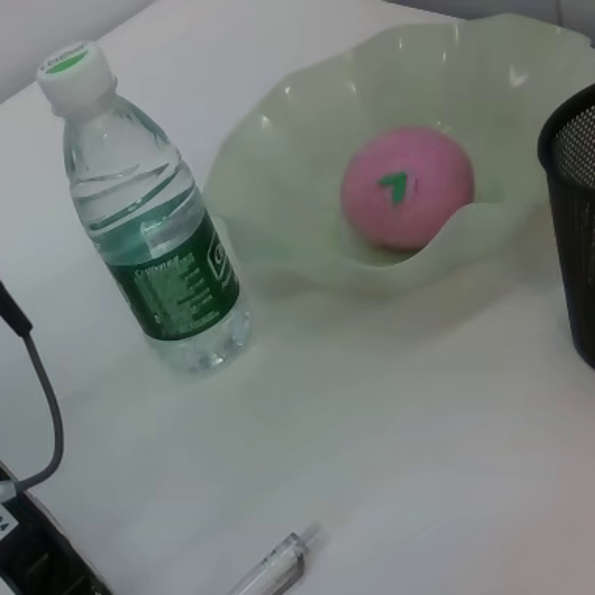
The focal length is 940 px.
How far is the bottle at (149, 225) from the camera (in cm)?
48.5
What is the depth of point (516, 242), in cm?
49.2
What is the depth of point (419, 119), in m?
0.578
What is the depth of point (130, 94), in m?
0.801
